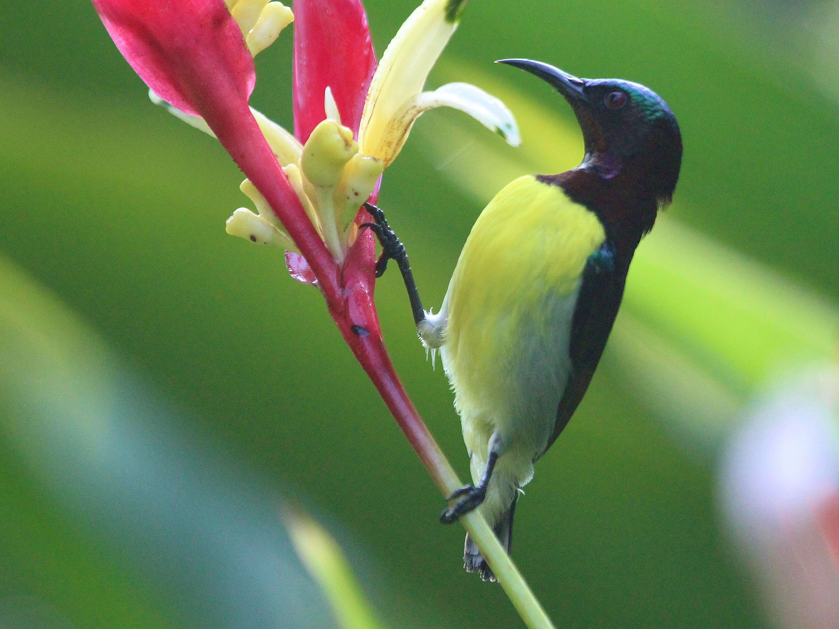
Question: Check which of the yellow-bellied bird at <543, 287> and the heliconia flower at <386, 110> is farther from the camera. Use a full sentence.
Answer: Depth comparison of the yellow-bellied bird at <543, 287> and the heliconia flower at <386, 110>: the farther is the yellow-bellied bird.

